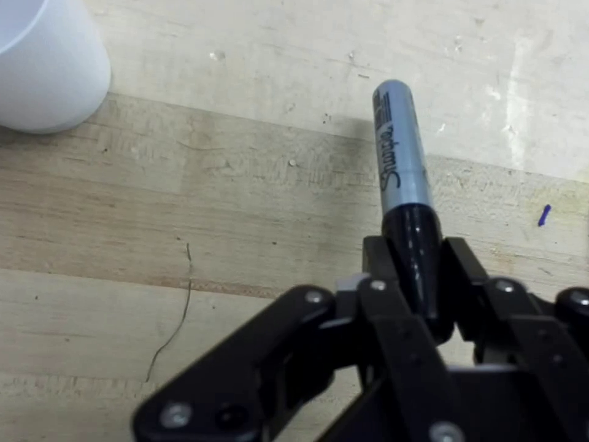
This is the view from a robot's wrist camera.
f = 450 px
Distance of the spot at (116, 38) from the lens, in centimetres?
23.9 centimetres
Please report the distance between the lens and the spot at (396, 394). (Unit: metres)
0.077 metres
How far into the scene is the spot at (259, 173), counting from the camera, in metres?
0.242 metres
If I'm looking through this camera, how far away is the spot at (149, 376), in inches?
8.9 inches
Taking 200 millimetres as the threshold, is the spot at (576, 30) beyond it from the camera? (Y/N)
Y
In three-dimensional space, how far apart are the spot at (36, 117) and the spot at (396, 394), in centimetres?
19.5 centimetres
